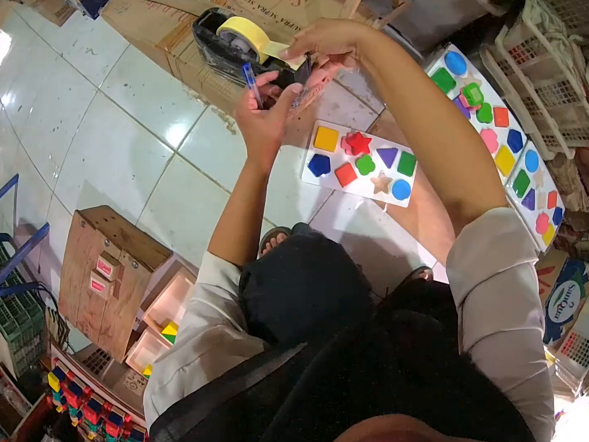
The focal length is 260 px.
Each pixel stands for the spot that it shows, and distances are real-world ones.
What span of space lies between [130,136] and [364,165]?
2.177 ft

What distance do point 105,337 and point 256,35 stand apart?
83.1 centimetres

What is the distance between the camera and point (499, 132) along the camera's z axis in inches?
15.96

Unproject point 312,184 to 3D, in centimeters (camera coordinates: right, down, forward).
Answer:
(4.4, -9.3, 63.8)

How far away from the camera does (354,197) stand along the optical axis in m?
0.650

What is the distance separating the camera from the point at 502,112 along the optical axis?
39.3cm

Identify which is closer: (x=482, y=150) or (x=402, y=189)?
(x=482, y=150)

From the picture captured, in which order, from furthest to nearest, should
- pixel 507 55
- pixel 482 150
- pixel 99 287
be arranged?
pixel 99 287 → pixel 507 55 → pixel 482 150

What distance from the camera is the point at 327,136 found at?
1.998ft

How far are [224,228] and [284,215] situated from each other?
0.317m

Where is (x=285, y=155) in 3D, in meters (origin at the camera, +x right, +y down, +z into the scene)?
(-0.023, -0.167, 0.638)

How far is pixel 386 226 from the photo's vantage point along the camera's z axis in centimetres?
67.8

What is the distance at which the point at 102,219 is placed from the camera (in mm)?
554

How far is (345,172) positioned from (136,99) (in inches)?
25.19

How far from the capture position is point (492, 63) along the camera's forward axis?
34.3 centimetres

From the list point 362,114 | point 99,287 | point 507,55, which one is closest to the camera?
point 507,55

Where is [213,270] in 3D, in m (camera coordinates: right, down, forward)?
(-0.115, 0.070, 0.346)

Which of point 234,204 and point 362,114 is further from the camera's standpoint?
point 362,114

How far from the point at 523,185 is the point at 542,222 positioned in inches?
5.98

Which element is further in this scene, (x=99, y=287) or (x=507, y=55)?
(x=99, y=287)

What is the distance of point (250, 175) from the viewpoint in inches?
13.63

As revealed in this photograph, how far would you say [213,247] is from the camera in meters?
0.365

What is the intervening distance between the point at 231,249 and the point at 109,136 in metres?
0.601
